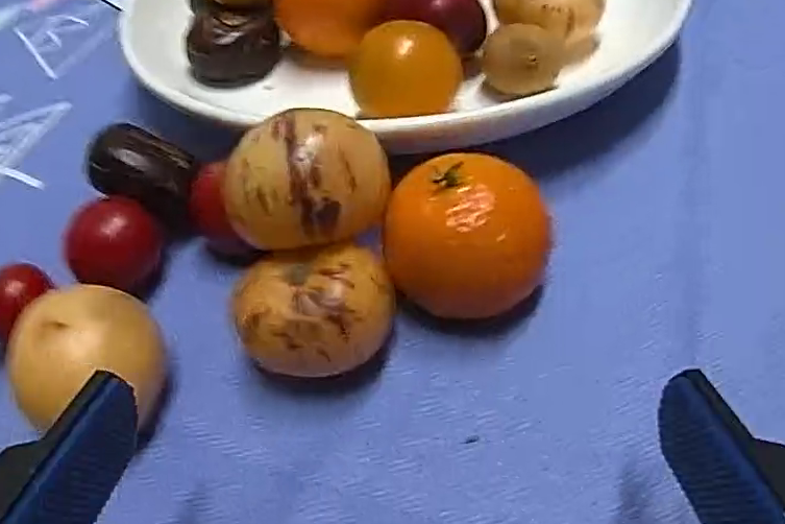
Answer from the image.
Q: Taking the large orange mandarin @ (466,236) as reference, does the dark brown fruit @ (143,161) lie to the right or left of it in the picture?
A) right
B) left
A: B)
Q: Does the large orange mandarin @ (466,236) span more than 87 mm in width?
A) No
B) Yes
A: A)
